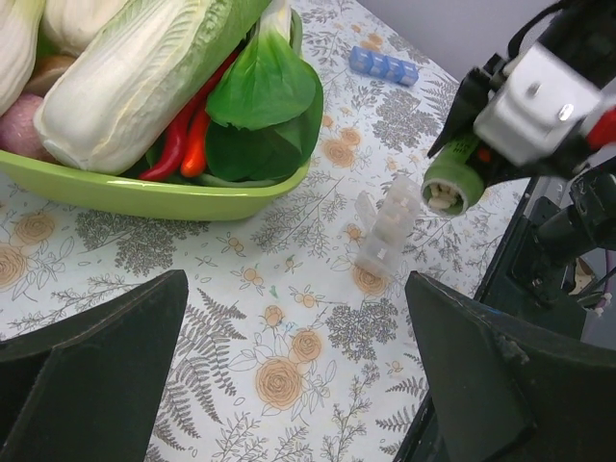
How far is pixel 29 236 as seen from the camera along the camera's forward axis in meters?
0.303

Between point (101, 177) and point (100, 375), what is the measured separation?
0.210 metres

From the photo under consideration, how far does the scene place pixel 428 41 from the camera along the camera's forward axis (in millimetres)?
717

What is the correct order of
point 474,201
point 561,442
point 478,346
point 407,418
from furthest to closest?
1. point 407,418
2. point 474,201
3. point 478,346
4. point 561,442

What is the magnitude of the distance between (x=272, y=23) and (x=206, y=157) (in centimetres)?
16.7

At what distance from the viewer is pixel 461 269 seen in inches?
17.64

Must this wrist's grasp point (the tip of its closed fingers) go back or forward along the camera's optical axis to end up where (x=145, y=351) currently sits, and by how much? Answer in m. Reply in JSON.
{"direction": "back", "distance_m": 0.038}

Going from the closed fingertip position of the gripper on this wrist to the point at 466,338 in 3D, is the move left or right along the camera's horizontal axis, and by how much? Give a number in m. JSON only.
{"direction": "right", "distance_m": 0.044}

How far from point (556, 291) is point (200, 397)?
45.1 centimetres

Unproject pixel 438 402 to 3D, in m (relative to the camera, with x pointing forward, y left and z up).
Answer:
(0.116, -0.043, -0.052)

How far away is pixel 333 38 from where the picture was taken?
2.040 ft

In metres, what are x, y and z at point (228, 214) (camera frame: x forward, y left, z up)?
(0.336, 0.064, 0.018)

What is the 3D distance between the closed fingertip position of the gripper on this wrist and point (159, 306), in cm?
5.3

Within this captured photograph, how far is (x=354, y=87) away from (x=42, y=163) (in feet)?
1.451

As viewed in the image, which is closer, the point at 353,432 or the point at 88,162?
the point at 88,162

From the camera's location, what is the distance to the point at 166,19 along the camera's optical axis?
271mm

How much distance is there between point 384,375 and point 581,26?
0.300 meters

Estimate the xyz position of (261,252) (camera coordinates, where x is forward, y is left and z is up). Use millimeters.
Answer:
(368, 38, -18)

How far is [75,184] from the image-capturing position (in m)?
0.264

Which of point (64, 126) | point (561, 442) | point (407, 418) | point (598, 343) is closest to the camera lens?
point (561, 442)

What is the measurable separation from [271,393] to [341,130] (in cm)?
34.3

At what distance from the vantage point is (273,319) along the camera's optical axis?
0.338 metres

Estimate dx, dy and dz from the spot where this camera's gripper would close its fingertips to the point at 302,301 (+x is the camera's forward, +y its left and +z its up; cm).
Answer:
(20.7, -0.3, -4.5)

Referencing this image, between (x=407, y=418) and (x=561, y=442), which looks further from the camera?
(x=407, y=418)

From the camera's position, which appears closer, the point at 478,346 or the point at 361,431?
the point at 478,346

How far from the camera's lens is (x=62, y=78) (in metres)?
0.248

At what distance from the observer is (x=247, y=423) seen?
288 millimetres
